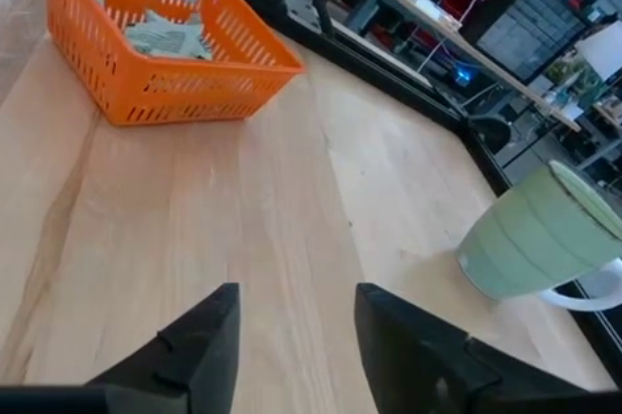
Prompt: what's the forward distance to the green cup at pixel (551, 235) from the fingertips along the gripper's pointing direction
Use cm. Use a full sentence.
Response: Only counting the approach direction, the green cup at pixel (551, 235) is forward of the fingertip plane by 19 cm.

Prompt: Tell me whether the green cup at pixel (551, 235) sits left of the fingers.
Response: Nope.

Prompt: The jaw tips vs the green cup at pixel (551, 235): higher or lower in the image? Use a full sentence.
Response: The jaw tips are lower in the image.

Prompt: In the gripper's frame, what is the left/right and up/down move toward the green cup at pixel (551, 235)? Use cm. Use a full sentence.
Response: Aligning the claw with the green cup at pixel (551, 235) in the end effector's frame takes 21 cm right and 6 cm down.

